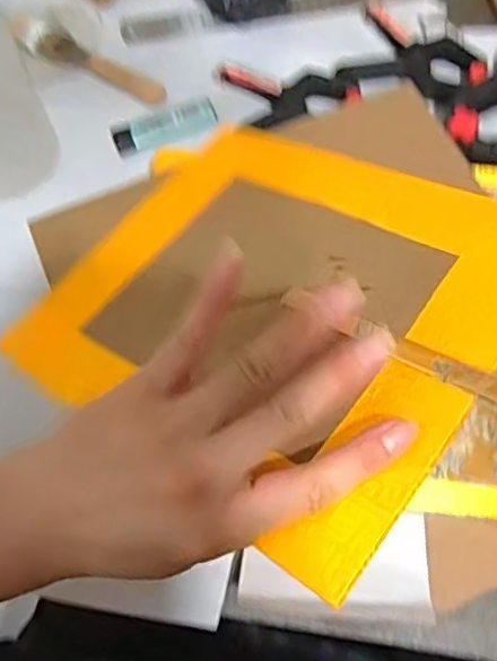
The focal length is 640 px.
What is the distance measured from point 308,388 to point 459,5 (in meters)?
0.429

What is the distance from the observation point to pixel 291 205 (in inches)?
14.07

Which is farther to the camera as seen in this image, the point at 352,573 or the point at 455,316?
the point at 455,316

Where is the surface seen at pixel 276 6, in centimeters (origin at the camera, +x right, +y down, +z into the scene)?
(2.3, -26.5, 51.5)

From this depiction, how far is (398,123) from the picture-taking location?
1.420 feet

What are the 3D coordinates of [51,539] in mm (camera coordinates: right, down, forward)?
(-80, 85, 261)

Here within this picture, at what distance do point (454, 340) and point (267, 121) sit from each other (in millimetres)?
255

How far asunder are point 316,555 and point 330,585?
0.012 m

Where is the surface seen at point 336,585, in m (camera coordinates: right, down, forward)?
(0.031, 0.092, 0.229)

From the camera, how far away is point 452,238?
12.24 inches

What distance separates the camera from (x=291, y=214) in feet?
1.153

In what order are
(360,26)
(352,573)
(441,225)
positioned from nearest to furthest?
(352,573) → (441,225) → (360,26)

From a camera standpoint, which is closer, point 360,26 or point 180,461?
point 180,461

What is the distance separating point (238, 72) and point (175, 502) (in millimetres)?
355

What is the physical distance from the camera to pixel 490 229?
308 millimetres

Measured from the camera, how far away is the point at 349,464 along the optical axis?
243mm

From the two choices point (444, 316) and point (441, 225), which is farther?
point (441, 225)

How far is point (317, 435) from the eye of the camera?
26.5 centimetres

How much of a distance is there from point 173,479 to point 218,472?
17mm

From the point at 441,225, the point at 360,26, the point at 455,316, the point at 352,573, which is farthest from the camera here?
the point at 360,26

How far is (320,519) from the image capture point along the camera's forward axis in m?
0.244

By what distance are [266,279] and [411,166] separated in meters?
0.164

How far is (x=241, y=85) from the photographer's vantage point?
1.574 ft
